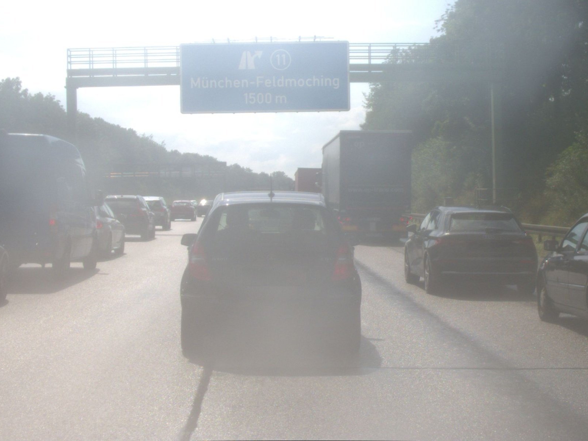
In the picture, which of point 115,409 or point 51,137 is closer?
point 115,409

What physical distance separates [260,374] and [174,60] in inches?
1937

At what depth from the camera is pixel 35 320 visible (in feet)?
51.2

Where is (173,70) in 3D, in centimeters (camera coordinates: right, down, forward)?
(-572, -706, 5972)

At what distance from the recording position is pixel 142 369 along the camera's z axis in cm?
1115

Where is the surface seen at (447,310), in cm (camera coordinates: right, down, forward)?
(212, 123, 1742)

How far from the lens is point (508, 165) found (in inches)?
2355

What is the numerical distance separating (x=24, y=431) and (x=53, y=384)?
6.37ft

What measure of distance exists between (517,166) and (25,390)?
6183 cm

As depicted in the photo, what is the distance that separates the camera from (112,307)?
17.5m

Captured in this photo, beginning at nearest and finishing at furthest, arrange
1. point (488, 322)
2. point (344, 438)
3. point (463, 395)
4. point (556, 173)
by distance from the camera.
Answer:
point (344, 438)
point (463, 395)
point (488, 322)
point (556, 173)

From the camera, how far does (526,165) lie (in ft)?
225

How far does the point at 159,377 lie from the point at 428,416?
2.80m

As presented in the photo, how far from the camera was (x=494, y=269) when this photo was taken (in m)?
19.4

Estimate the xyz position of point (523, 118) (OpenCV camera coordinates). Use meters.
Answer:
(12.63, -5.61, 69.41)

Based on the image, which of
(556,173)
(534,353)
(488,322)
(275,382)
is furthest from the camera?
(556,173)

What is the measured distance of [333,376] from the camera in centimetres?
1099

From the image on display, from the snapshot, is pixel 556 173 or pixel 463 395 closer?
pixel 463 395

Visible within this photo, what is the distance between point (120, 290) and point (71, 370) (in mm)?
9386

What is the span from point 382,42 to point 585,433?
5200cm

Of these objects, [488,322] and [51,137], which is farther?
[51,137]

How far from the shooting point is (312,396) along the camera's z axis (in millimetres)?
9870

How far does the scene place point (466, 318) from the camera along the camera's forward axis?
16223mm
